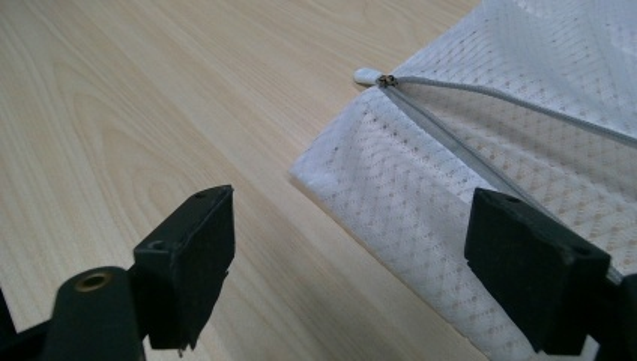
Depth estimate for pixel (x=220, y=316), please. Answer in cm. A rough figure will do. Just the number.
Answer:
12
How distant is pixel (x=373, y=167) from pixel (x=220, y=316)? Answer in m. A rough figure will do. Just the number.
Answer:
0.09
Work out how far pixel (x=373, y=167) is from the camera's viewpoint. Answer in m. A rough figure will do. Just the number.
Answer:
0.15
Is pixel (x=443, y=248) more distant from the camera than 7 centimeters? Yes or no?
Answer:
Yes.
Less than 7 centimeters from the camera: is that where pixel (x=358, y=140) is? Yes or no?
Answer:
No.
